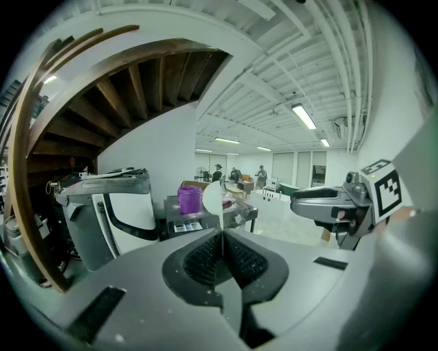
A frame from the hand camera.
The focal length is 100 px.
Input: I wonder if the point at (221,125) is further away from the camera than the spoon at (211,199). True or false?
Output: True
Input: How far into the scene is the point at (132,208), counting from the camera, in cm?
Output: The depth is 54.5 centimeters.
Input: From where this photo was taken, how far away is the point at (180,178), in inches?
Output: The depth is 81.9 inches.
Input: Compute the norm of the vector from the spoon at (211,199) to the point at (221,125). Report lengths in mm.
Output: Roughly 3682 millimeters.
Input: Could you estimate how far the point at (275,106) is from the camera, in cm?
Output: Roughly 164.2 centimeters.
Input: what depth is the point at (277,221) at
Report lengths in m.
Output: It's roughly 2.672 meters from the lens.
